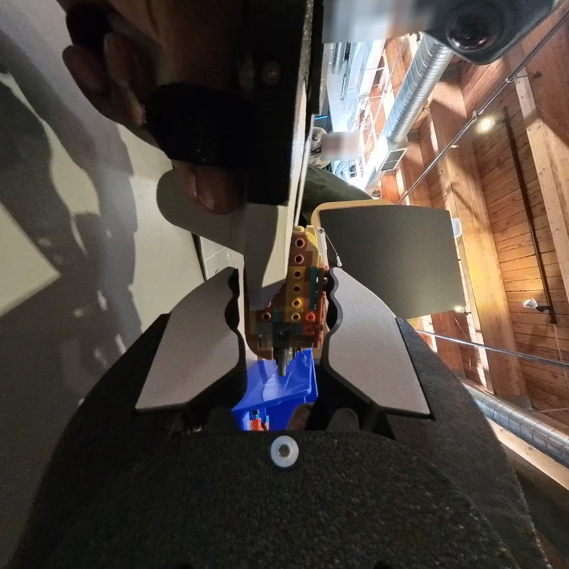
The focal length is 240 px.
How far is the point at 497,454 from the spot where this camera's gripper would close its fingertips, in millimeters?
113

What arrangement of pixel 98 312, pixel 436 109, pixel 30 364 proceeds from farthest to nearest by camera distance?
pixel 436 109, pixel 98 312, pixel 30 364

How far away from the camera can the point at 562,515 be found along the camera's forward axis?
187.3cm

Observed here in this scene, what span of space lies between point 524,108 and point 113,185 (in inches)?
132.60

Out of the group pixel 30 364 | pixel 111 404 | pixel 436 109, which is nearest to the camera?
pixel 111 404

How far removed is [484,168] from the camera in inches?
123.85

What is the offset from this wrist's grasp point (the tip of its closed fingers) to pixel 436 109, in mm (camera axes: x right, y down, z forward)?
(2154, -2469, 3240)

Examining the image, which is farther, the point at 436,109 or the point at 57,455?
the point at 436,109

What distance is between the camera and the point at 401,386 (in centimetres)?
6.8

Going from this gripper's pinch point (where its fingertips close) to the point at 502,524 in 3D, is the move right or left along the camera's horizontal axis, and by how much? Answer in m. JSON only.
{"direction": "right", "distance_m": 0.041}

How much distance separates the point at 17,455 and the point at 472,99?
15.634ft

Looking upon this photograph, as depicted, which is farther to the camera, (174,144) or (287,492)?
(174,144)

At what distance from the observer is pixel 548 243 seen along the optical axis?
247.5cm

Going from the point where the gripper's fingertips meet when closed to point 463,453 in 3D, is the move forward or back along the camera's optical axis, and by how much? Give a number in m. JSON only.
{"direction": "back", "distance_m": 0.091}

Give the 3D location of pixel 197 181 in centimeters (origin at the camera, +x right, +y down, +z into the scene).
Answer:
(-3.1, -3.6, 8.4)

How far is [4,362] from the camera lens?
85 mm

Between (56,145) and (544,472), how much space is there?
3.766 m

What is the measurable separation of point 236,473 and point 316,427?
0.070 m

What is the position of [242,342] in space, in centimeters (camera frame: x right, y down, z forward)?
(-1.4, 1.9, 8.0)

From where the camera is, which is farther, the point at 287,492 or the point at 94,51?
the point at 94,51

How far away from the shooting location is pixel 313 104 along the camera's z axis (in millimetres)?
116

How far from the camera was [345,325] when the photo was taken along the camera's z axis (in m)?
0.088

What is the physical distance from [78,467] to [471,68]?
15.752 feet

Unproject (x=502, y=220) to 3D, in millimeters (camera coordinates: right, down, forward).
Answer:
(2736, -810, 3000)

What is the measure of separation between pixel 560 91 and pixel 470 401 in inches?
135.71

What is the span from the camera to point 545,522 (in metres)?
1.859

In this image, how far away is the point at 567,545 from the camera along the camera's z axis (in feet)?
5.541
